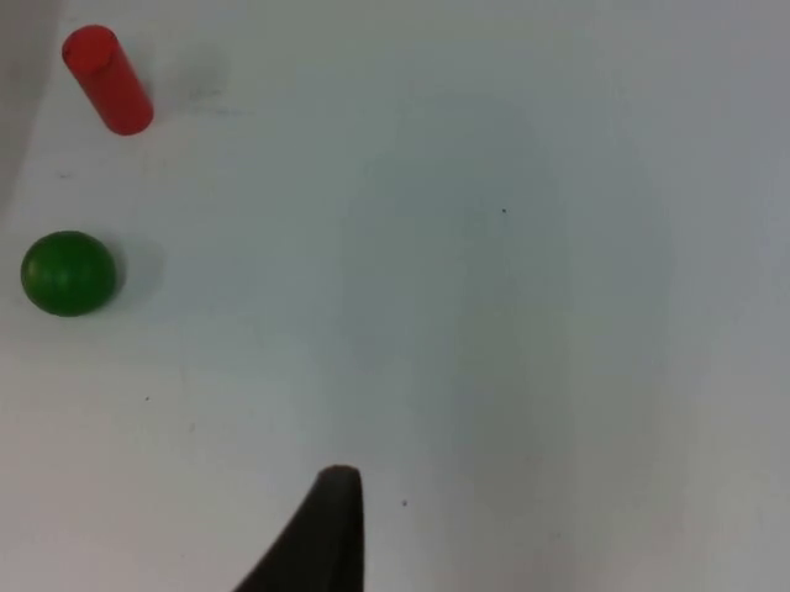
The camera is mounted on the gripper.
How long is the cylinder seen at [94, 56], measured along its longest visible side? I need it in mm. 63 mm
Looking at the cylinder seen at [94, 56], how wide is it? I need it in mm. 28 mm
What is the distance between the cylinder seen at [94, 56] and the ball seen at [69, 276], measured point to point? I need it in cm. 11.7 cm
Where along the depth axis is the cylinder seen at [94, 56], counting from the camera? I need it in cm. 39.4 cm
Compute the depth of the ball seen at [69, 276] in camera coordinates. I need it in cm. 37.5 cm
